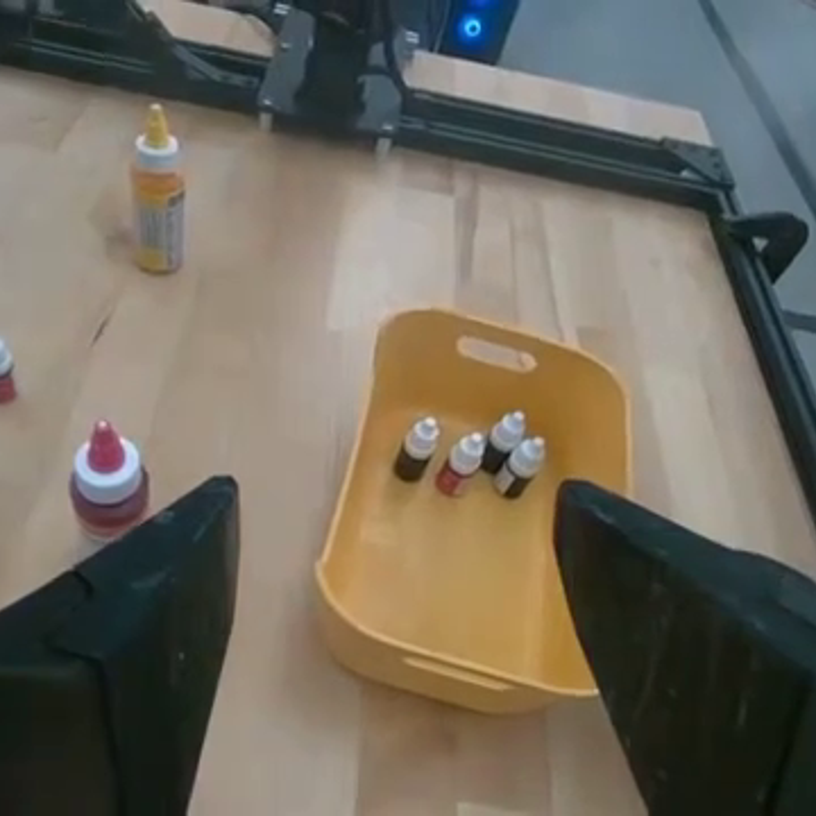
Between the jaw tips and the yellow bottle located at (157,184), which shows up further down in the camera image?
The jaw tips.
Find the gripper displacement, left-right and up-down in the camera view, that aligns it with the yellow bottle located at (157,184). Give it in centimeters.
11.5 to the left and 2.2 up
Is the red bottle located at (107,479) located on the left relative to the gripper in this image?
Yes.
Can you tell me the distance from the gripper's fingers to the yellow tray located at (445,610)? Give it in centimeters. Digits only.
30.6
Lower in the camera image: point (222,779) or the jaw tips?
Point (222,779).
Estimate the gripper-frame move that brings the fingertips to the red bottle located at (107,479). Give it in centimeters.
10.0 to the left, 8.2 down and 18.1 forward
